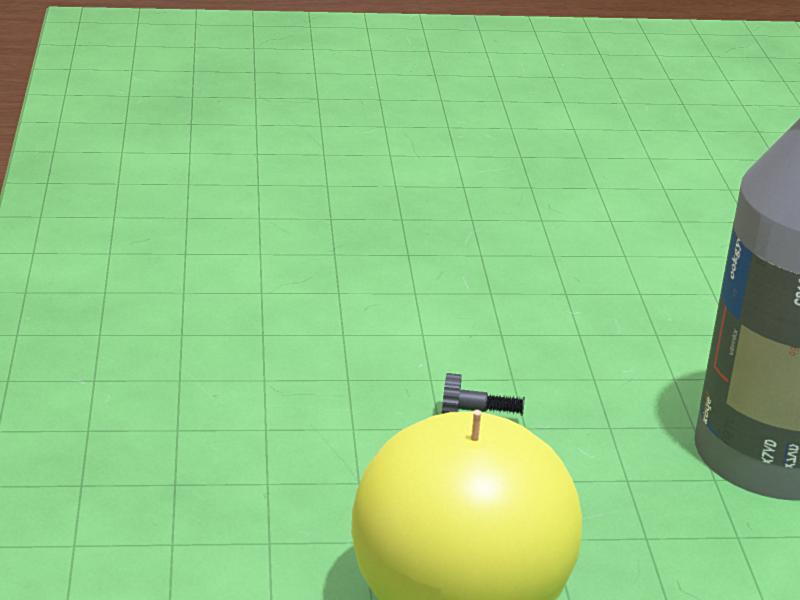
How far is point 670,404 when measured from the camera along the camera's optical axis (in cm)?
66.0

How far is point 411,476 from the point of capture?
1.670ft

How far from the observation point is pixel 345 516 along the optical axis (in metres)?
0.589

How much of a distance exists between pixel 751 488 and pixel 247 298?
22.8 cm

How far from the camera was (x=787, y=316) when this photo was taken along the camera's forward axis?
0.574 meters

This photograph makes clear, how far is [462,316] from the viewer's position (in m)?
0.707

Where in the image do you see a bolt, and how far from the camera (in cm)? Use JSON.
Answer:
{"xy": [476, 399], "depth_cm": 63.4}

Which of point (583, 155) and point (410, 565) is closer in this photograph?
point (410, 565)

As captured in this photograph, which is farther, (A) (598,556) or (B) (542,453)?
(A) (598,556)

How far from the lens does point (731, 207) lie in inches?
31.76

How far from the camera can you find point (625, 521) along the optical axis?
595 millimetres

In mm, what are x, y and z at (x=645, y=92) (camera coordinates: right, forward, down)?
(135, 918, -114)

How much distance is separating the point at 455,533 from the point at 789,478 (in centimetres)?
16.5

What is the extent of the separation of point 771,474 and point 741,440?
1.7 centimetres

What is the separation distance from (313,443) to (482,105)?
319mm

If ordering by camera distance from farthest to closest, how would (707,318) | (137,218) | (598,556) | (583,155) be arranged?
(583,155) → (137,218) → (707,318) → (598,556)

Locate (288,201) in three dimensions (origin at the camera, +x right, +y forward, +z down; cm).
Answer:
(-5.3, 78.7, -4.7)

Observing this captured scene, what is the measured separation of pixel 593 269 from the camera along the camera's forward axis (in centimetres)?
74.8
